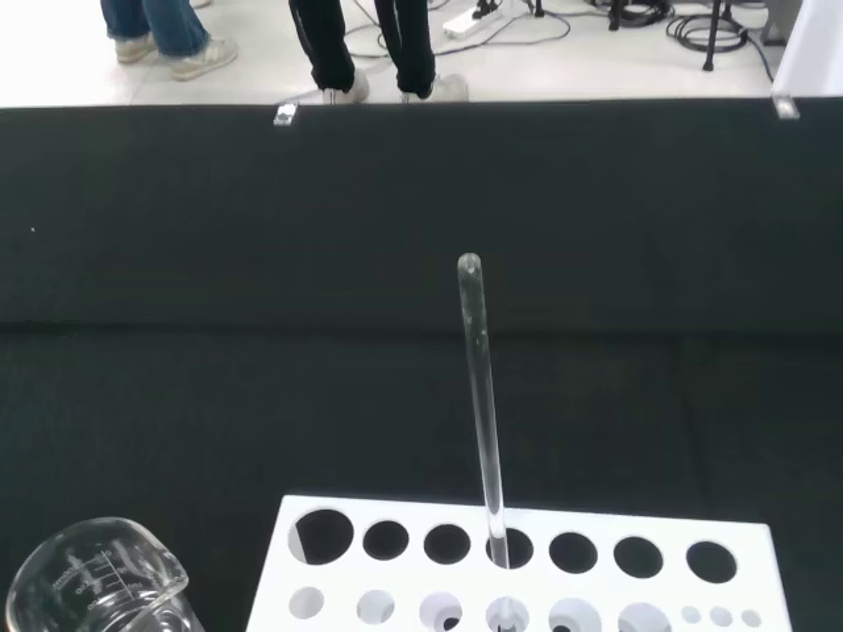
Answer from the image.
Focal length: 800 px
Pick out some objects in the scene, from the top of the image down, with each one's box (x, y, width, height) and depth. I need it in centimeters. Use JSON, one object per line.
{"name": "white power strip", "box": [444, 5, 59, 35], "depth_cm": 263.9}
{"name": "black coiled cable", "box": [665, 13, 110, 70], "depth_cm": 253.1}
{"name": "glass stirring rod", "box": [457, 253, 58, 379], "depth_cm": 26.9}
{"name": "white test tube rack", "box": [246, 496, 546, 136], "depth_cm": 35.3}
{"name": "clear glass beaker", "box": [5, 517, 199, 115], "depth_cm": 39.0}

